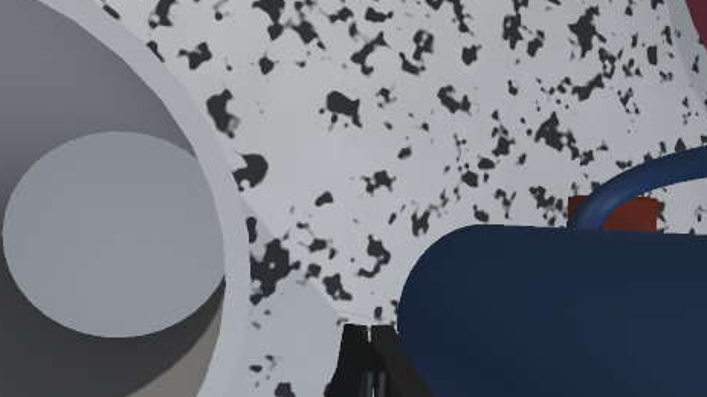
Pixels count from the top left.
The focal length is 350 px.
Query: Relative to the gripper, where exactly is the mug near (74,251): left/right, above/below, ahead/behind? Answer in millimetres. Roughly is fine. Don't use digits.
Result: Left: ninety-one millimetres / up: nineteen millimetres / forward: nineteen millimetres
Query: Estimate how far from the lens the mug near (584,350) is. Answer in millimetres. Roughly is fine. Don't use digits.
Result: Seventy-one millimetres
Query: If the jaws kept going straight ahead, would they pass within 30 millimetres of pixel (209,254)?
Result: No
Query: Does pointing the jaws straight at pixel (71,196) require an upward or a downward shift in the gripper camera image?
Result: Up
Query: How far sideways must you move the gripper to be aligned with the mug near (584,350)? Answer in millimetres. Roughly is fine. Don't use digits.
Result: Right: forty-one millimetres
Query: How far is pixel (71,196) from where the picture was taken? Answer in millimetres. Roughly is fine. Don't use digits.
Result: One hundred ten millimetres
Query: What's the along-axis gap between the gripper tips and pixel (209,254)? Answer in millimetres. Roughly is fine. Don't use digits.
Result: Twenty-eight millimetres
